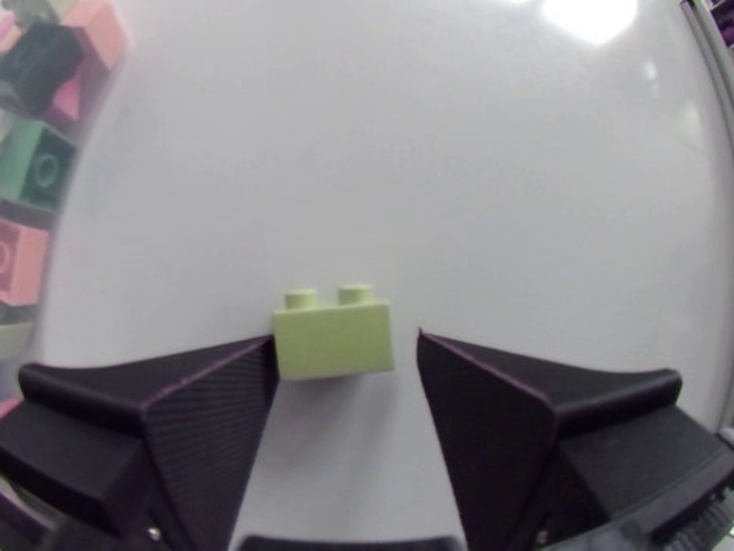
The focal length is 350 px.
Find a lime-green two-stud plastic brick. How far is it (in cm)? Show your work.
Location: (332, 331)
Edges: (274, 336), (390, 326)
Apparent size = sqrt((390 - 274)**2 + (336 - 326)**2) = 116 px
True size ~ 3.1 cm
Depth = focal length * true size / apparent size = 350 * 3.1 / 116 = 9.4 cm
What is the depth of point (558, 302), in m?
0.13
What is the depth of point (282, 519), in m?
0.11
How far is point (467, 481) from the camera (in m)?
0.06
